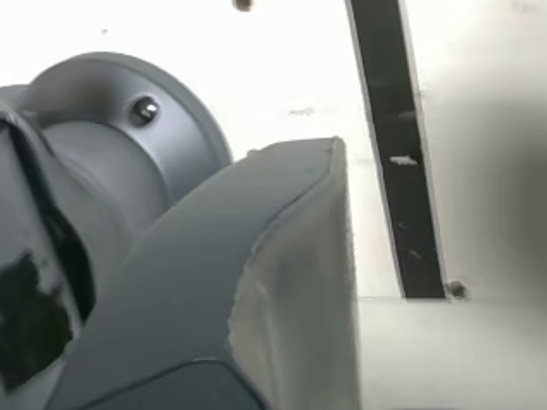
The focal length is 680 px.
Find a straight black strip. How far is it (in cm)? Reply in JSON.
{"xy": [375, 9], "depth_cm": 24.5}
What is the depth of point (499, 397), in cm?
31.6
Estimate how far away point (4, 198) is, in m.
0.20
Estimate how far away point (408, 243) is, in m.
0.29
